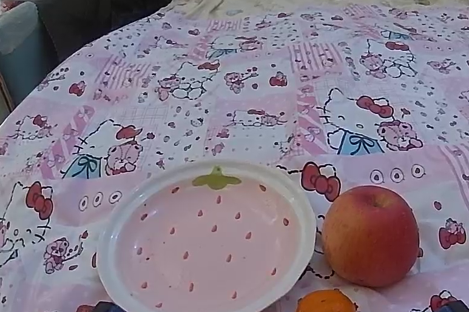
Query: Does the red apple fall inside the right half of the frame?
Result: Yes
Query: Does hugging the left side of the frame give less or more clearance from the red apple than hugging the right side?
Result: More
